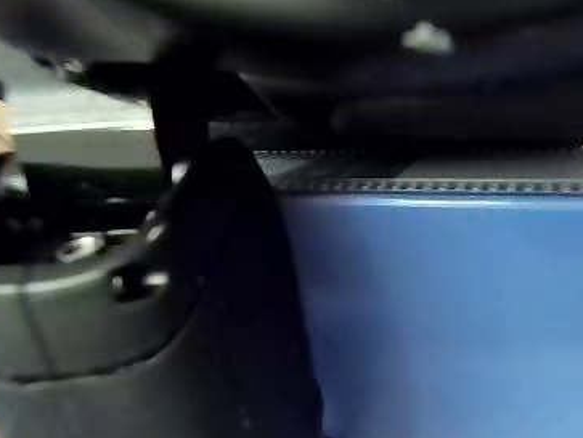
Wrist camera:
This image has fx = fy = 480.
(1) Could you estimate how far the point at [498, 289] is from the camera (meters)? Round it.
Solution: roughly 0.06 m
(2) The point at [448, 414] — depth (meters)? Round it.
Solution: roughly 0.08 m
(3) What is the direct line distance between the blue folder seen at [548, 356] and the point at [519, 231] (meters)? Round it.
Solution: roughly 0.02 m
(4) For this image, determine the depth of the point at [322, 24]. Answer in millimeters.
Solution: roughly 47 mm
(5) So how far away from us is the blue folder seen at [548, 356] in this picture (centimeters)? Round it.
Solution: roughly 7 cm
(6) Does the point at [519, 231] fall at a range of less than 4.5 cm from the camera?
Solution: nope
